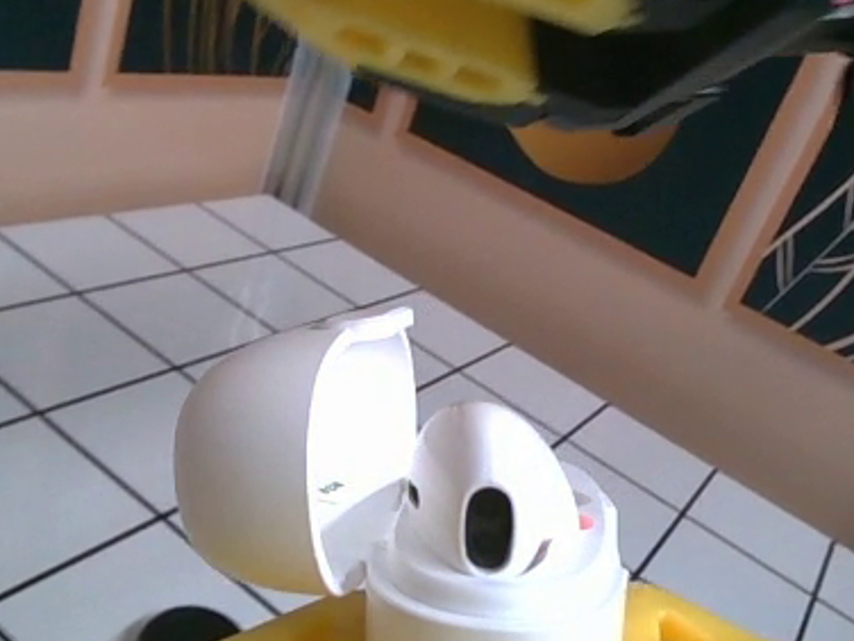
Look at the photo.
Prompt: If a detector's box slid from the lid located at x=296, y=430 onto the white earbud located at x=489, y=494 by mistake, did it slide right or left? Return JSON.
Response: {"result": "right"}

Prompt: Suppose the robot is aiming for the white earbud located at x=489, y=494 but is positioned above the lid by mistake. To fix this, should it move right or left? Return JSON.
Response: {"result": "right"}

